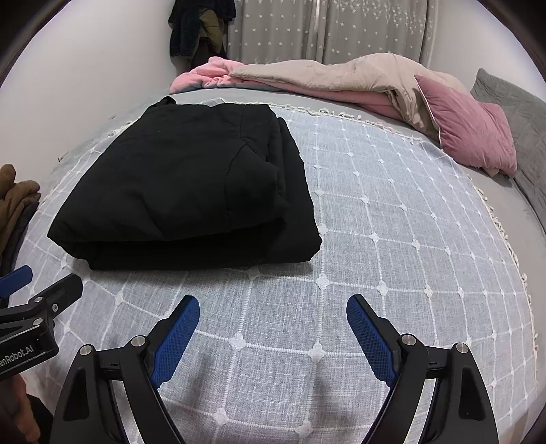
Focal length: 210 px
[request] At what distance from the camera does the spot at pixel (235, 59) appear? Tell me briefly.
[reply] 149.4 centimeters.
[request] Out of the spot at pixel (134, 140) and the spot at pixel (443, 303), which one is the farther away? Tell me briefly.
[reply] Farther: the spot at pixel (134, 140)
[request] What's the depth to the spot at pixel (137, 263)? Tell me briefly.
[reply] Its depth is about 19.4 centimeters.
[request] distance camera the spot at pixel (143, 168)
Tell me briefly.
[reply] That's 17.6 centimeters.
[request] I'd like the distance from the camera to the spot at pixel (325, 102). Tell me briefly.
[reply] Somewhere near 59.7 centimeters.
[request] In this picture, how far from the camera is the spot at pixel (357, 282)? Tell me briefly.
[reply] About 20.5 centimeters from the camera.
